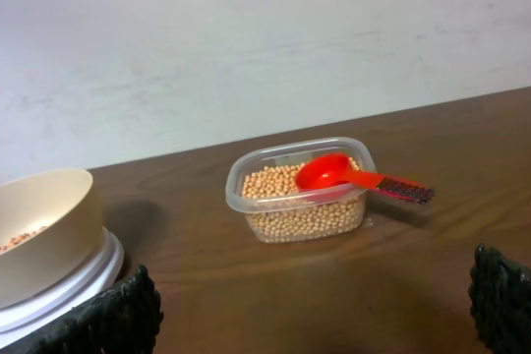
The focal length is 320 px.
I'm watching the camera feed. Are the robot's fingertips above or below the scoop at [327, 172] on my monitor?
In the image, the robot's fingertips are below the scoop at [327, 172].
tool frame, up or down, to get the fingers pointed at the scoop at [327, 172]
In gripper coordinates, the vertical direction toward the scoop at [327, 172] is down.
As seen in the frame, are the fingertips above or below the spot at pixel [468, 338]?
The fingertips appear above the spot at pixel [468, 338] in the frame.
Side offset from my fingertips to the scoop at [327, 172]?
My estimate is 2.4 cm to the right.
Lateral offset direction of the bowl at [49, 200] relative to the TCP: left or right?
Looks like left.
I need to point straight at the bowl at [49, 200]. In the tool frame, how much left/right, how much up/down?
In the end effector's frame, pointing the fingers straight at the bowl at [49, 200] calls for a shift of 30.2 cm to the left and 11.1 cm down.
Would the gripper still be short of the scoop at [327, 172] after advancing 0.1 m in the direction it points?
yes
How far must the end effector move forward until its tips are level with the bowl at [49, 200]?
25.4 cm.
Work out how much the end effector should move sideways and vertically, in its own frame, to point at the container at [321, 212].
It's 1.6 cm to the right and 9.7 cm down in the gripper's frame.
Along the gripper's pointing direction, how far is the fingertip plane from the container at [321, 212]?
Approx. 20.5 cm.
